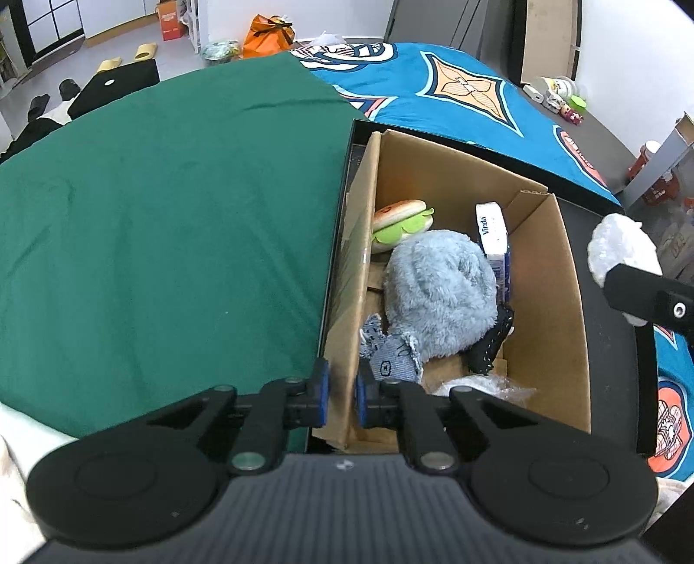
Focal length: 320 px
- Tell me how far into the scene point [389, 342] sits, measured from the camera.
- 20.2 cm
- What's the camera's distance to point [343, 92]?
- 40.3 cm
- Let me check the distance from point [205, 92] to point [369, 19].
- 140.7 cm
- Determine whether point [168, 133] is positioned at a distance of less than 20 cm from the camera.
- no
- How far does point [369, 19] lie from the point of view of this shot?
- 120.7 cm
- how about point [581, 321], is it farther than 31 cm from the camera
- no
